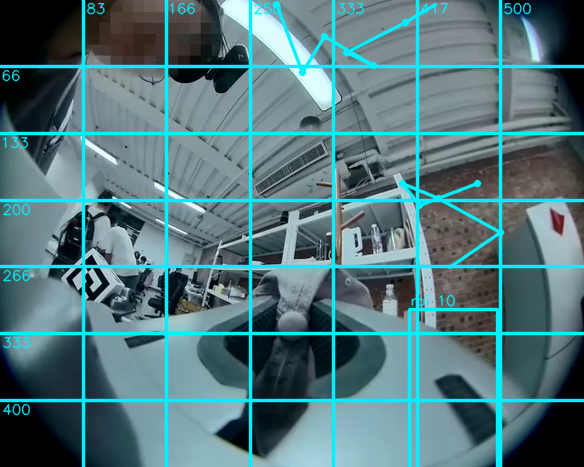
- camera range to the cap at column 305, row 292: 0.09 meters
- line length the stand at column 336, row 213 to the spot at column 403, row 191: 0.65 meters
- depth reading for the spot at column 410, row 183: 1.30 meters
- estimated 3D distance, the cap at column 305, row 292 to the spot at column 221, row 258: 3.12 meters
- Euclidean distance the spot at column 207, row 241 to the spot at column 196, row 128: 4.60 meters
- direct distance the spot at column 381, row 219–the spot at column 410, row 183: 0.81 meters
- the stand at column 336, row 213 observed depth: 0.48 meters
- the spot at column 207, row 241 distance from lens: 5.09 meters
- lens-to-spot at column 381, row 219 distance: 1.08 meters
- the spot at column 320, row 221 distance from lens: 1.26 meters
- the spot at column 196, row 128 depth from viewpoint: 1.44 meters
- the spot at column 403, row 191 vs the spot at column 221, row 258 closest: the spot at column 403, row 191
